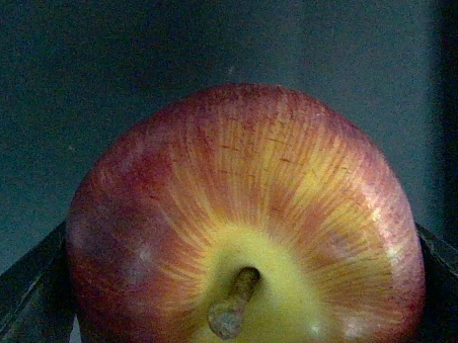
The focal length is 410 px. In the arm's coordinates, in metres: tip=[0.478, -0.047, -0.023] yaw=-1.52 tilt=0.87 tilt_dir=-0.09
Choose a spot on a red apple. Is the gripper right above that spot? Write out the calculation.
Red apple: pixel (242, 236)
Where the gripper would land: (238, 229)
Gap right in the picture ≈ -0.007 m
Gap up in the picture ≈ -0.005 m
Picture right, in the arm's axes = (cos(yaw), sin(yaw)) = (cos(-1.52), sin(-1.52)) = (0.051, -0.999)
Picture up, in the arm's axes = (-sin(yaw), cos(yaw)) = (0.999, 0.051)
Move = gap right * picture right + gap up * picture up = -0.007 * (0.051, -0.999) + (-0.005) * (0.999, 0.051) = (-0.005, 0.007) m
New position = tip + move = (0.478, -0.047) + (-0.005, 0.007) = (0.473, -0.040) m
Length of the move = sqrt((-0.005)^2 + 0.007^2) = 0.009 m
Lined up (within 0.02 m)? 0.009 < 0.02, so yes
